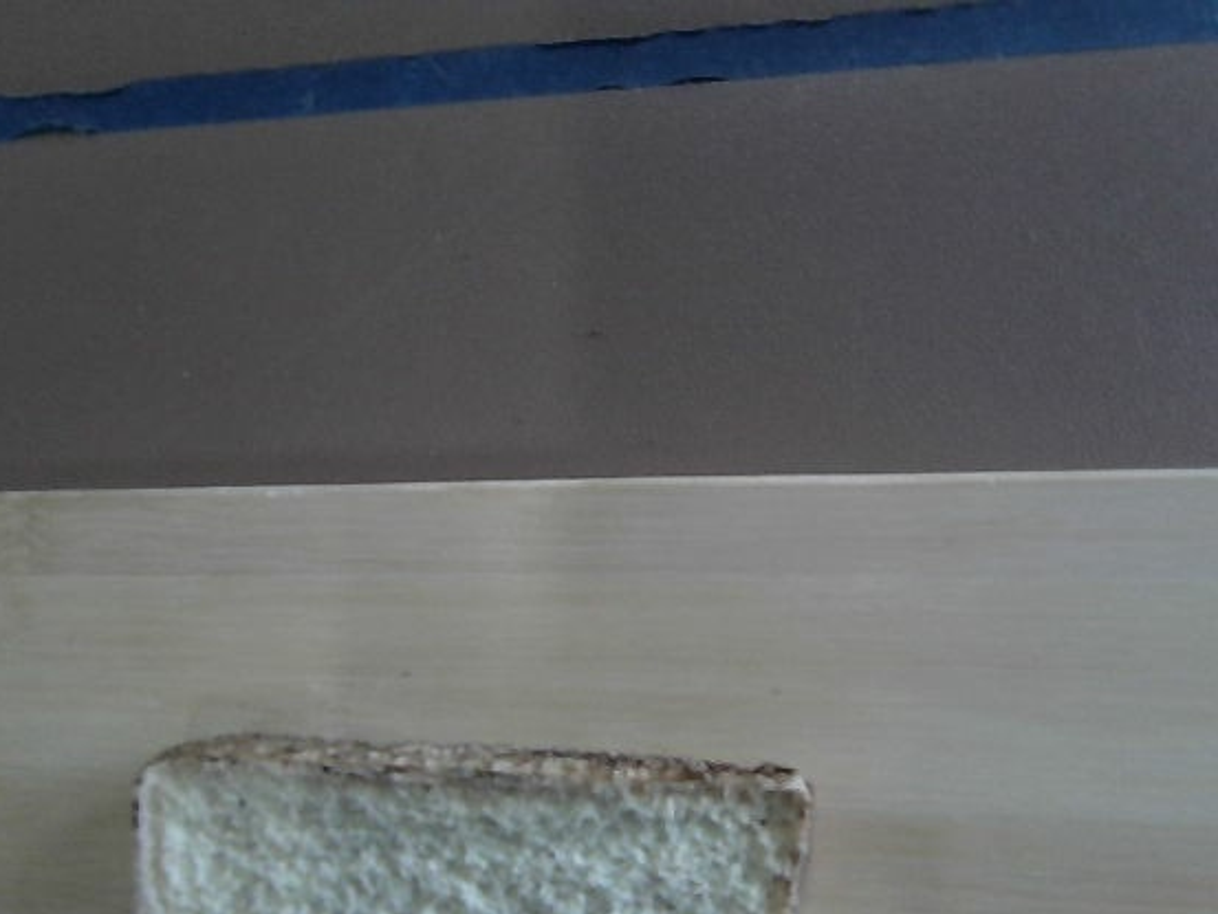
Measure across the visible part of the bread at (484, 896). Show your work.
Actual size ≈ 11.5 cm
Endpoints: (139, 896), (796, 896)
Apparent size = 796 - 139 = 657 px
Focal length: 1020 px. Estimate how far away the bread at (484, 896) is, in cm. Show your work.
Depth = focal length × actual size / apparent size = 1020 × 11.5 / 657 = 17.9 cm
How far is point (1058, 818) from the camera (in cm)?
16.2
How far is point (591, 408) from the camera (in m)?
0.187
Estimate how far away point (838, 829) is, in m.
0.166
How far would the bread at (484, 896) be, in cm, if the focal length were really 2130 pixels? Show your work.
Depth = focal length × actual size / apparent size = 2130 × 11.5 / 657 = 37.3 cm
